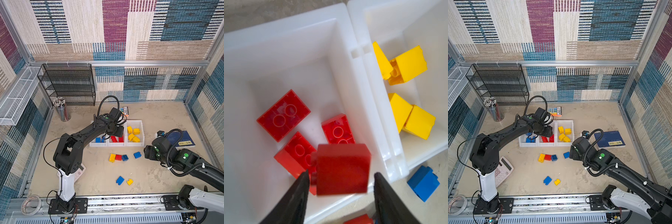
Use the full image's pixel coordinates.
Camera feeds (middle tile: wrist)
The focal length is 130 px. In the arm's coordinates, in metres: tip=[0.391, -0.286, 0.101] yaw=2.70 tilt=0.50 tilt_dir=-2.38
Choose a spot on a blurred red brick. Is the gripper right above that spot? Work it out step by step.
Blurred red brick: at (342, 168)
Where the gripper would land: (340, 180)
Gap right in the picture ≈ 0.000 m
Gap up in the picture ≈ 0.012 m
Picture right, in the arm's axes = (cos(yaw), sin(yaw)) = (cos(2.70), sin(2.70)) = (-0.904, 0.427)
Picture up, in the arm's axes = (-sin(yaw), cos(yaw)) = (-0.427, -0.904)
Move = gap right × picture right + gap up × picture up = 0.000 × (-0.904, 0.427) + 0.012 × (-0.427, -0.904) = (-0.005, -0.011) m
Target = tip + move = (0.391, -0.286) + (-0.005, -0.011) = (0.386, -0.297) m
Distance to move = √((-0.005)² + (-0.011)²) = 0.012 m
Lined up (within 0.02 m)? 0.012 < 0.02, so yes
